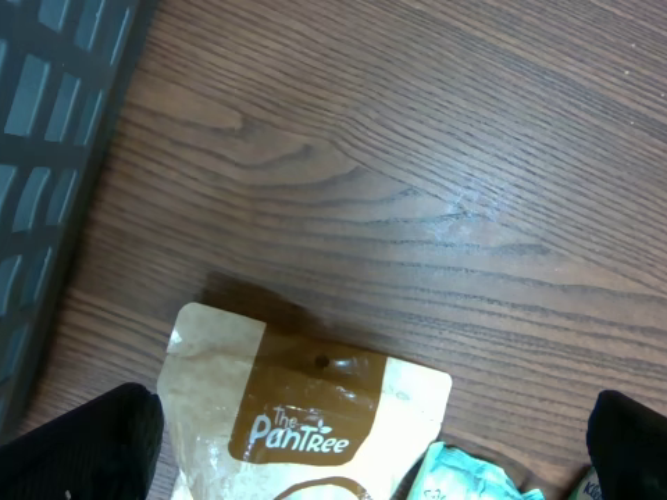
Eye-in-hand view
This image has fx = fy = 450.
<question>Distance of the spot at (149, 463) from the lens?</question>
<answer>~4.0 inches.</answer>
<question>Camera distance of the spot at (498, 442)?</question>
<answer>~10.4 inches.</answer>
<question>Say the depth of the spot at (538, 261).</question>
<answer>~9.9 inches.</answer>
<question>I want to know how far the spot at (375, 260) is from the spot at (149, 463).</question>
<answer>~6.7 inches.</answer>
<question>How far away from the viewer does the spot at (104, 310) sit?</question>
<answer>~10.2 inches.</answer>
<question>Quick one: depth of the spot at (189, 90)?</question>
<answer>~9.7 inches.</answer>
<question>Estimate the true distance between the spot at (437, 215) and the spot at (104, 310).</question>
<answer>~7.5 inches.</answer>
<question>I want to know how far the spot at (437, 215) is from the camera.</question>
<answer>~9.9 inches.</answer>
